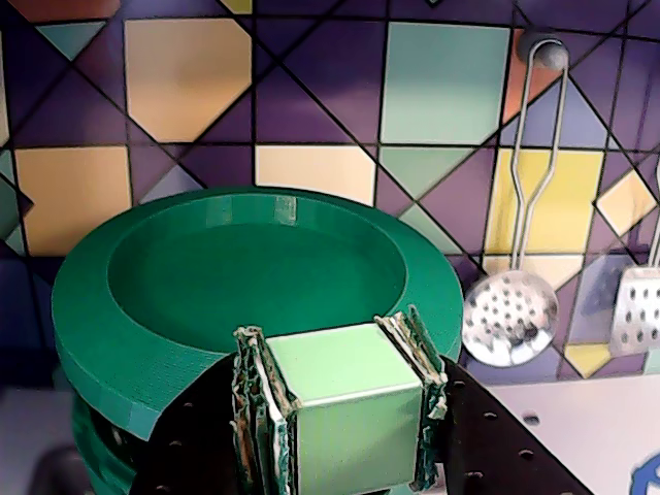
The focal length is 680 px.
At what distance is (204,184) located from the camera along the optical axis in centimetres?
34.5

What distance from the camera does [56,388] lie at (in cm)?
38.3
